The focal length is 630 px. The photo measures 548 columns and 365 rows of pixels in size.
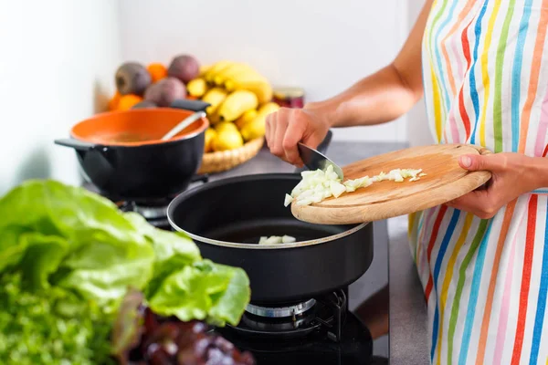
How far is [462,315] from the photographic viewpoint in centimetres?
100

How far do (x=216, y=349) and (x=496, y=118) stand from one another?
67cm

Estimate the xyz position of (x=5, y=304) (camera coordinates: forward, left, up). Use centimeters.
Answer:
(47, 20, -9)

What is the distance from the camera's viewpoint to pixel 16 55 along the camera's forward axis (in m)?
1.07

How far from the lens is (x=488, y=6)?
1.02 metres

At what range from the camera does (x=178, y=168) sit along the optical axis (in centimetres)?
124

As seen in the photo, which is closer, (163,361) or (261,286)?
(163,361)

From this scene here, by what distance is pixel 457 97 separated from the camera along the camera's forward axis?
1.05 m

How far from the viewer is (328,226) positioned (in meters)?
1.16

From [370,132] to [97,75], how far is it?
82cm

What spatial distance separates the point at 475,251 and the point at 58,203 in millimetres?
737

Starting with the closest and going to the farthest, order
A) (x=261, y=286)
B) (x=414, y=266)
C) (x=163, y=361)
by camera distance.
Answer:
(x=163, y=361) → (x=261, y=286) → (x=414, y=266)

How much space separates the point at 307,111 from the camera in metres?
1.17

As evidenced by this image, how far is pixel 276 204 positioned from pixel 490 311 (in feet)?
1.33

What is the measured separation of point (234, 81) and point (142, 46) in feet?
1.15

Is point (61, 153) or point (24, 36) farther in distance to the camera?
point (61, 153)

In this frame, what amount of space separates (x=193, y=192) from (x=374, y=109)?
0.48 meters

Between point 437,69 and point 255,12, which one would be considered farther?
point 255,12

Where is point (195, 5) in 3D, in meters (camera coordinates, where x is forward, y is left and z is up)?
(1.83, 0.23, 0.51)

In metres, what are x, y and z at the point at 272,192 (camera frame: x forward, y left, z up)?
(1.13, 0.00, -0.02)

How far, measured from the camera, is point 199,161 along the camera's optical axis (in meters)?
1.31

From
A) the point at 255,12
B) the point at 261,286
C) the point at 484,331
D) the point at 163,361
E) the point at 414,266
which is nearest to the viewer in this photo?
the point at 163,361

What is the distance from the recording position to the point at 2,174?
99cm
